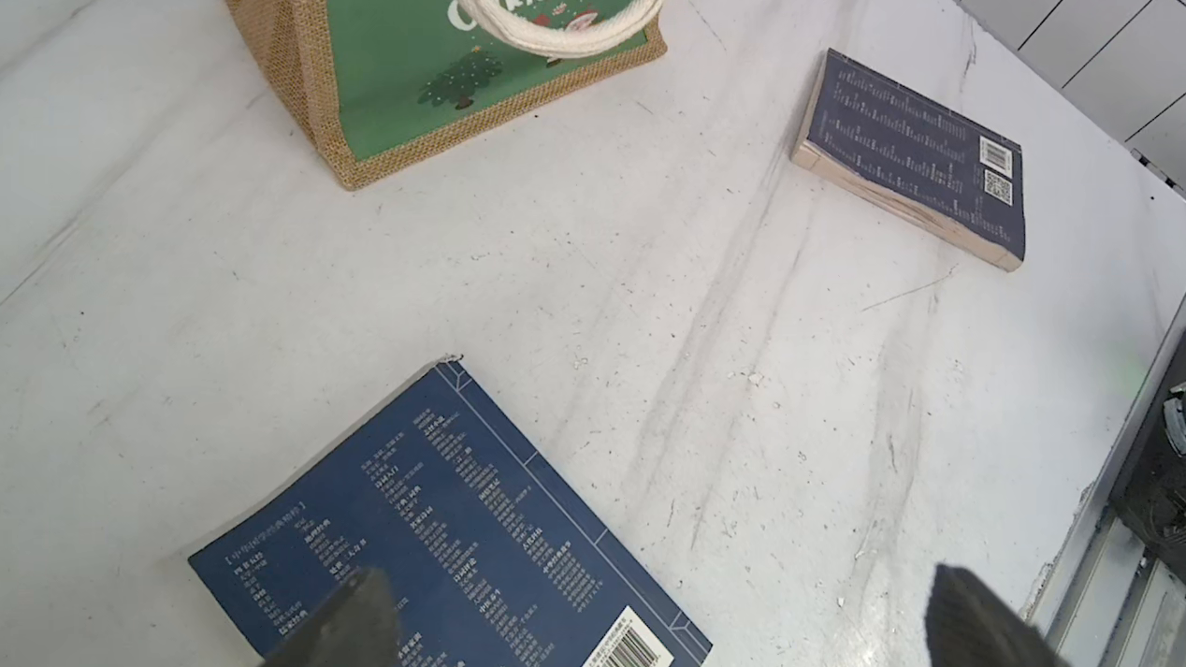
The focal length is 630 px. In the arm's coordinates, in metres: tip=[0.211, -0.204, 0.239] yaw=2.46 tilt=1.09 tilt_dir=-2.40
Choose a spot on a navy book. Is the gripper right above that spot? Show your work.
Navy book: at (552, 656)
Going straight down, the gripper lands at: (517, 662)
Offset right in the picture ≈ 0.015 m
Offset up in the picture ≈ 0.003 m
Picture right, in the arm's axes = (cos(yaw), sin(yaw)) = (cos(2.46), sin(2.46)) = (-0.777, 0.630)
Picture up, in the arm's axes = (-sin(yaw), cos(yaw)) = (-0.630, -0.777)
Move = offset right × picture right + offset up × picture up = 0.015 × (-0.777, 0.630) + 0.003 × (-0.630, -0.777) = (-0.014, 0.007) m
Goal = tip + move = (0.211, -0.204) + (-0.014, 0.007) = (0.197, -0.197) m
Distance to move = √((-0.014)² + 0.007²) = 0.016 m
Lined up (within 0.02 m)? 0.016 < 0.02, so yes
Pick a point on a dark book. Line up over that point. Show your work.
Dark book: at (882, 141)
Going straight down, the gripper lands at: (517, 662)
Offset right in the picture ≈ 0.237 m
Offset up in the picture ≈ 0.317 m
Picture right, in the arm's axes = (cos(yaw), sin(yaw)) = (cos(2.46), sin(2.46)) = (-0.777, 0.630)
Picture up, in the arm's axes = (-sin(yaw), cos(yaw)) = (-0.630, -0.777)
Move = offset right × picture right + offset up × picture up = 0.237 × (-0.777, 0.630) + 0.317 × (-0.630, -0.777) = (-0.384, -0.097) m
Goal = tip + move = (0.211, -0.204) + (-0.384, -0.097) = (-0.173, -0.301) m
Distance to move = √((-0.384)² + (-0.097)²) = 0.396 m
Lined up before the move (within 0.02 m)? 0.396 ≥ 0.02, so no
